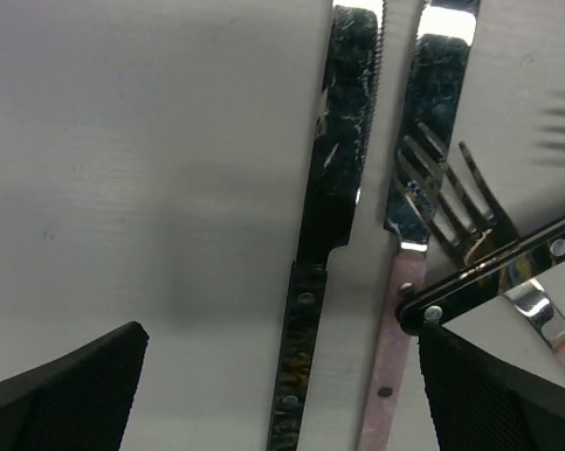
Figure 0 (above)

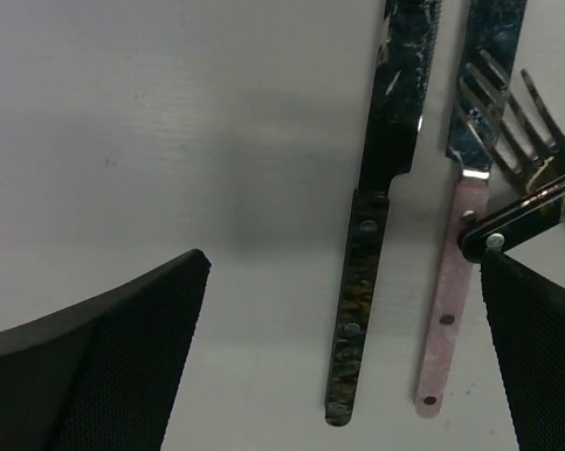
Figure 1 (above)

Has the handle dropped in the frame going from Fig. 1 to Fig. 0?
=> Yes
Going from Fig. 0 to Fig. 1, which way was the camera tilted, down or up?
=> Down
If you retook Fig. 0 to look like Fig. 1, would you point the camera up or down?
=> Down
